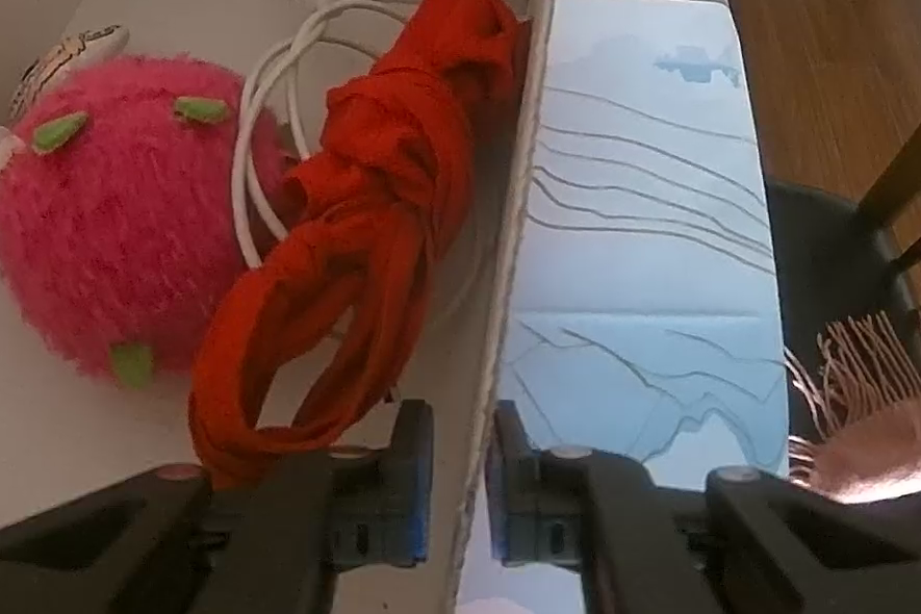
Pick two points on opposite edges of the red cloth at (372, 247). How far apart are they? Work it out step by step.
Physical size ~ 4.4 cm
Edges: (280, 199), (432, 279)
Size in pixels = sqrt((432 - 280)**2 + (279 - 199)**2) = 172 px
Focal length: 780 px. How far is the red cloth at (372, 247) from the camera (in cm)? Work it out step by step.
Distance = focal length * physical size / size in pixels = 780 * 4.4 / 172 = 20.0 cm
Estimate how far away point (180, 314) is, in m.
0.189
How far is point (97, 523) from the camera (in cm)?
7.3
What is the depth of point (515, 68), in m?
0.222
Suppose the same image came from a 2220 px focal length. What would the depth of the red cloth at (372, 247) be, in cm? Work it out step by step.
Distance = focal length * physical size / size in pixels = 2220 * 4.4 / 172 = 56.8 cm
